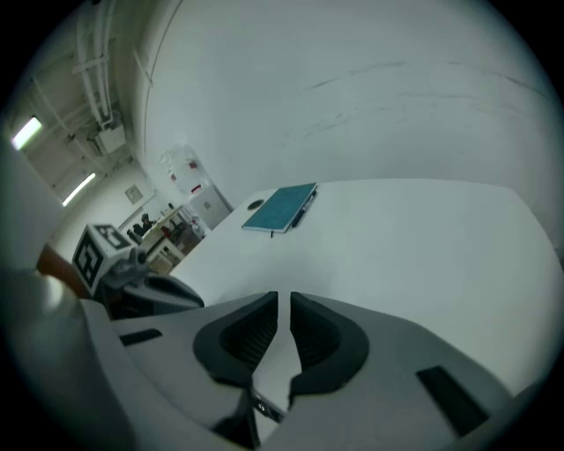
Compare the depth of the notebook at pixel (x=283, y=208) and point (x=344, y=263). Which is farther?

The notebook at pixel (x=283, y=208) is the farther one.

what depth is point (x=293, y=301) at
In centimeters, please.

10 centimetres, roughly.

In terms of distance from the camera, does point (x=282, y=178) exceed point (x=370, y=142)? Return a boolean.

true

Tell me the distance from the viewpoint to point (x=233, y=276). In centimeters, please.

About 25 centimetres from the camera.

